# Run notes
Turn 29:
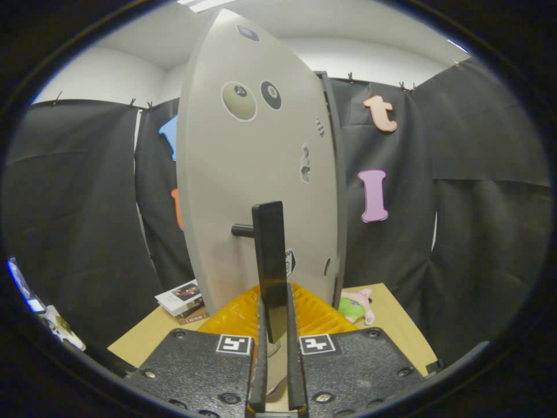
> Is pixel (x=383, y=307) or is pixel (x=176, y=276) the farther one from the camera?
Pixel (x=176, y=276).
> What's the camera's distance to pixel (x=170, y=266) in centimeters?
About 96.6 cm.
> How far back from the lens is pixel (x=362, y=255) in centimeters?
About 90.6 cm.
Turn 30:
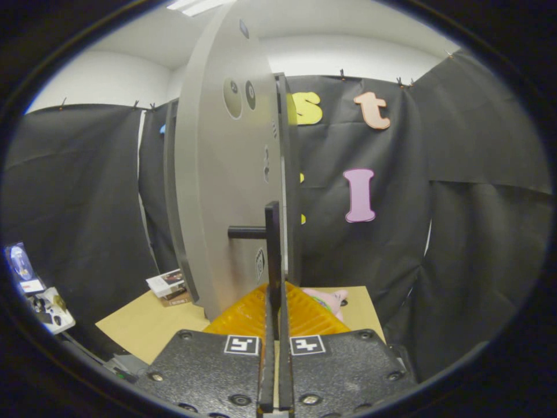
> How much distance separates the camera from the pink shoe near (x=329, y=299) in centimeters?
About 62.1 cm.
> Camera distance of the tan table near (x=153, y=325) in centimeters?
About 49.6 cm.
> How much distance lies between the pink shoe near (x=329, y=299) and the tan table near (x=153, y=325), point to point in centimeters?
About 72.6 cm.
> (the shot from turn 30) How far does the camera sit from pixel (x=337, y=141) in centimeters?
About 84.0 cm.
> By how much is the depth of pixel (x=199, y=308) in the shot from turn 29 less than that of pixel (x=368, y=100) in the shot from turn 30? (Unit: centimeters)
12.4 cm.
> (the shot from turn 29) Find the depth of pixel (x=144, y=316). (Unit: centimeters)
About 78.1 cm.
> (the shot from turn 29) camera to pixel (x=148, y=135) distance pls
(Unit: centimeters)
About 94.6 cm.
